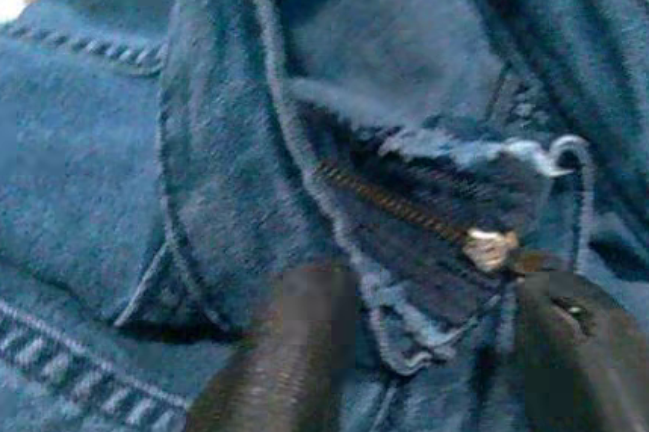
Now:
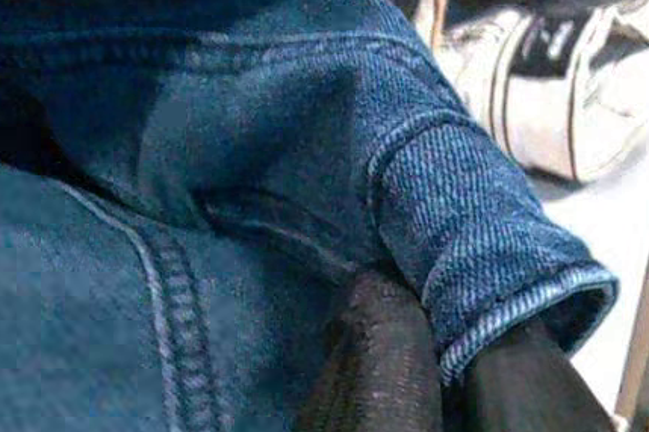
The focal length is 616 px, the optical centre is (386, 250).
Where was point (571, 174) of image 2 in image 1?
out of view
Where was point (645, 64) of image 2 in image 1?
out of view
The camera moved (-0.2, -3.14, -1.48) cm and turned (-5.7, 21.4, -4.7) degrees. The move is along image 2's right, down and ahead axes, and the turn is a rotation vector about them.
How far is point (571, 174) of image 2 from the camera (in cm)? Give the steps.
Match in image 1: out of view, so can't triangulate
Estimated depth ≈ 24.2 cm
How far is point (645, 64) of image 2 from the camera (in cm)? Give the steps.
Match in image 1: out of view, so can't triangulate
Estimated depth ≈ 29.8 cm
